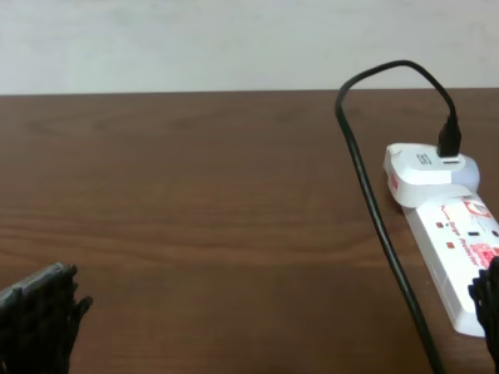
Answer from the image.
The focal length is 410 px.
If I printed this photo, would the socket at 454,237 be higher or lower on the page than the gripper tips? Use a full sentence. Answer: The socket at 454,237 is higher in the photo.
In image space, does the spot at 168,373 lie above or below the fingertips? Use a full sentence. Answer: The spot at 168,373 appears below the fingertips in the photo.
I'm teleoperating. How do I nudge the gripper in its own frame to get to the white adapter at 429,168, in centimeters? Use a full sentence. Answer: It's 13.0 centimetres right, 7.7 centimetres down and 22.5 centimetres forward in the gripper's frame.
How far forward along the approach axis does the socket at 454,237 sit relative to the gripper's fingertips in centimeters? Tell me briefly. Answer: I'd say 18.0 centimetres.
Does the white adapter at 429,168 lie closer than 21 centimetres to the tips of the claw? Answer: Nope.
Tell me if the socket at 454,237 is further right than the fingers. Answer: Yep.
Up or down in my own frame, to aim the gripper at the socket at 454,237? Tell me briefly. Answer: It's down.
